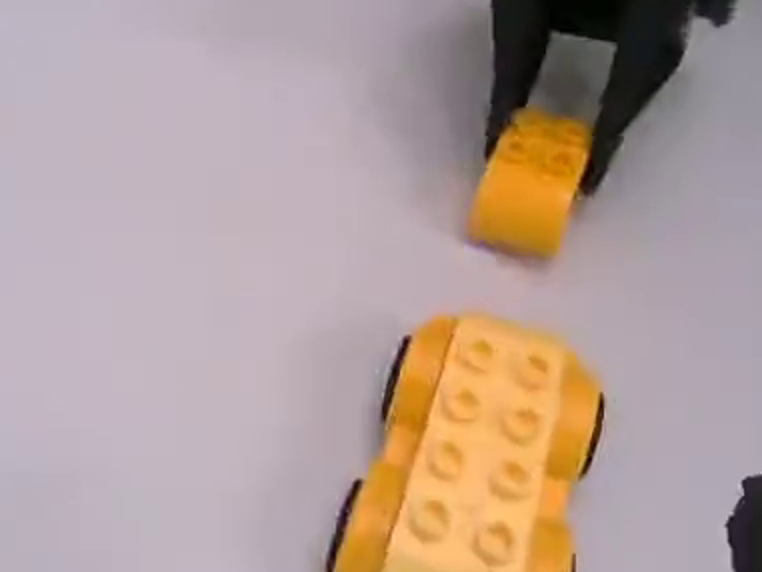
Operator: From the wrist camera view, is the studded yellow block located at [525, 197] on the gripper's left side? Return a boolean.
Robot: False
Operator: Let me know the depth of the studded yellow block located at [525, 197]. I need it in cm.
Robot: 27.0
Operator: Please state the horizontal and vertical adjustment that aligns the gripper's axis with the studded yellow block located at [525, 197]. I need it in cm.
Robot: right by 5.9; down by 3.3
